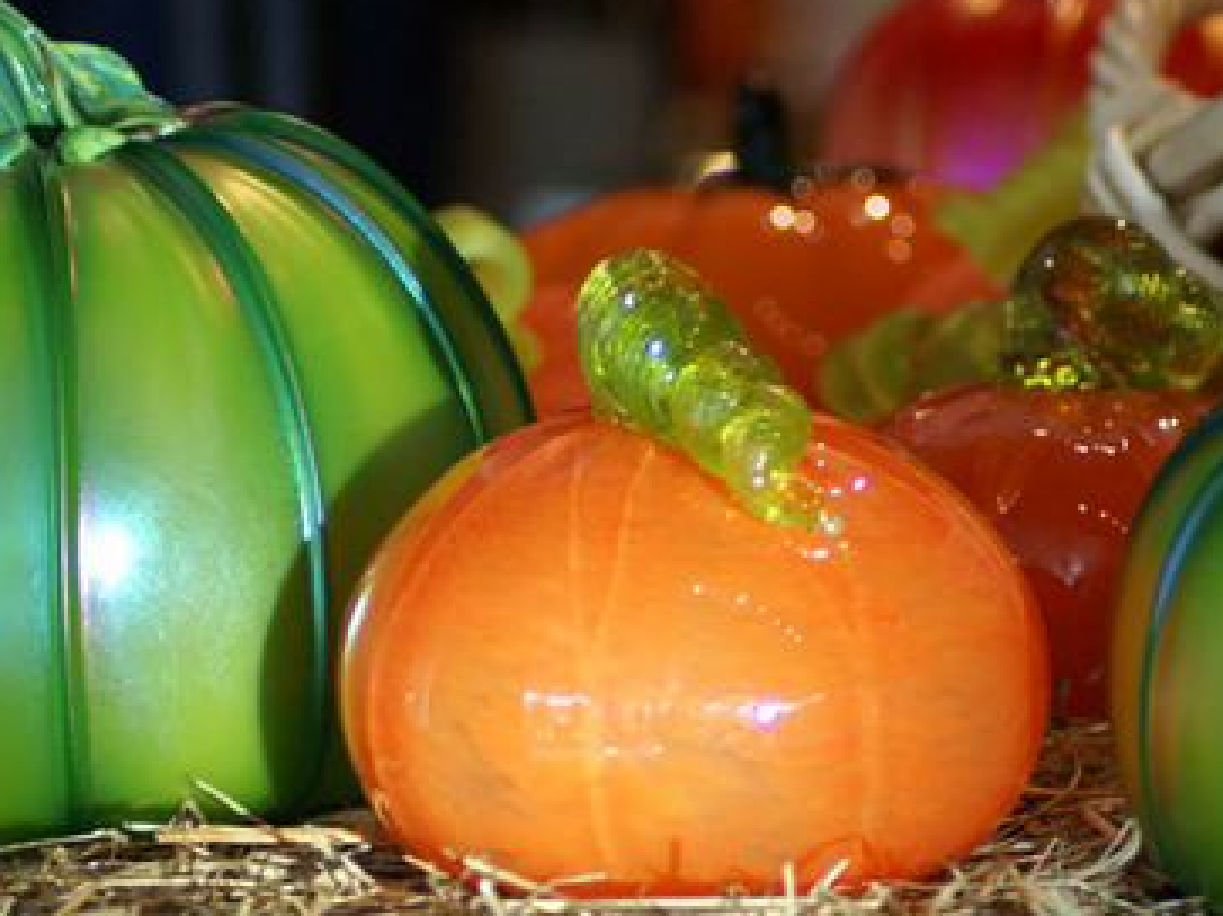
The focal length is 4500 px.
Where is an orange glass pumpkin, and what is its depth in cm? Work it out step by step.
Location: (690, 647)
Edges: (346, 640), (1042, 660)
Apparent size = √((1042 - 346)² + (660 - 640)²) = 696 px
True size ≈ 13.8 cm
Depth = focal length · true size / apparent size = 4500 · 13.8 / 696 = 89.2 cm
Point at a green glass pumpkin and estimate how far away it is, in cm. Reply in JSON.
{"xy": [1, 430], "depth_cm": 94.0}
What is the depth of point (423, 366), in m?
0.994
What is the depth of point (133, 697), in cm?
94.6
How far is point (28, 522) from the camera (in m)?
0.937
